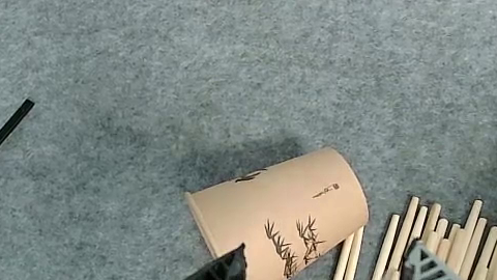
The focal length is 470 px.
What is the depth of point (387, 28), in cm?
34.5
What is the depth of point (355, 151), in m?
0.315
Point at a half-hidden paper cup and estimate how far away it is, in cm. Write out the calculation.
Location: (294, 208)
Endpoints: (255, 172), (314, 259)
Apparent size = √((314 - 255)² + (259 - 172)²) = 105 px
Actual size ≈ 5.8 cm
Distance from the camera = focal length × actual size / apparent size = 470 × 5.8 / 105 = 26.0 cm
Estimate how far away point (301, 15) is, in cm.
35.7
